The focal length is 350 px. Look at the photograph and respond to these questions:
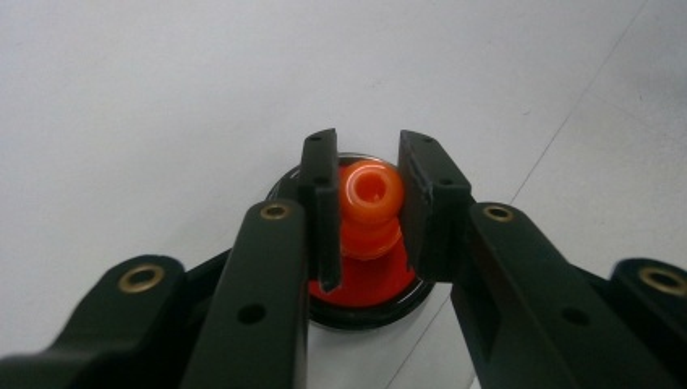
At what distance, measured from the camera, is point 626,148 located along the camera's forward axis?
0.178m

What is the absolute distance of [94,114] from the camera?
155 mm

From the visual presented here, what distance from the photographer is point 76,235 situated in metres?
0.129

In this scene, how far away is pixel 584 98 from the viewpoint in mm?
193

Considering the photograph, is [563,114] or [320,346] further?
[563,114]

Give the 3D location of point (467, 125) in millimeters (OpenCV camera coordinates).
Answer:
(62, -34, 175)

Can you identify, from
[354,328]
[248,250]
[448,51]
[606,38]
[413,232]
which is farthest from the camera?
[606,38]

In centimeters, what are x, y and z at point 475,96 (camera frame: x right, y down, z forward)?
(7.0, -5.2, 18.5)

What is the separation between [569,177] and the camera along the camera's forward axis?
0.165m

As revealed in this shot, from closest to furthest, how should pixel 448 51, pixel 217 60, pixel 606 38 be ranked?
1. pixel 217 60
2. pixel 448 51
3. pixel 606 38

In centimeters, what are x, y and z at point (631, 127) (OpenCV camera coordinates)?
(15.3, -3.6, 18.5)

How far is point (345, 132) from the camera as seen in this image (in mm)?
165

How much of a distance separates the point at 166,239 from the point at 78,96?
0.087 m

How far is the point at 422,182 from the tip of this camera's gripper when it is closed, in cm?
2.7

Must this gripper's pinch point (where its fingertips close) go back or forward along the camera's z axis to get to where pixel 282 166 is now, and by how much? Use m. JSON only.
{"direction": "forward", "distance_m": 0.045}

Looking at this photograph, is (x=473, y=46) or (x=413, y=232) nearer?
(x=413, y=232)

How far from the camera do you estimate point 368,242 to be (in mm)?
103

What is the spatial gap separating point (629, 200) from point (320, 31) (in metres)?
0.177

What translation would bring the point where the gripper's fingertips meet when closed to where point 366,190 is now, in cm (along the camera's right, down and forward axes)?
(0.2, 0.3, -0.5)

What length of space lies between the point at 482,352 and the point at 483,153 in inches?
4.57

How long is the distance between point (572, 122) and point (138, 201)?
21.0 cm

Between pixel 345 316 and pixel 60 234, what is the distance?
109mm

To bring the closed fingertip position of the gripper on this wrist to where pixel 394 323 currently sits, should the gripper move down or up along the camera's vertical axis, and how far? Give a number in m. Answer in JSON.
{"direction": "down", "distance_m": 0.051}

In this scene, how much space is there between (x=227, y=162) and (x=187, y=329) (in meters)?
0.099

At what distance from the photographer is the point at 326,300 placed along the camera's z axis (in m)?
0.115

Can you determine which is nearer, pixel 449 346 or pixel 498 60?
pixel 449 346

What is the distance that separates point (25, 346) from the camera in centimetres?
11.0
